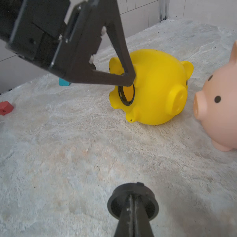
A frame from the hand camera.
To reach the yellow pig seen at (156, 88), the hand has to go right.
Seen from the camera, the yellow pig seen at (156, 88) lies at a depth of 17 cm.
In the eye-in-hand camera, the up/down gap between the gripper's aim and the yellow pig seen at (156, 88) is 5 cm up.
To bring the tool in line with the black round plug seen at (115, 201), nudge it left.
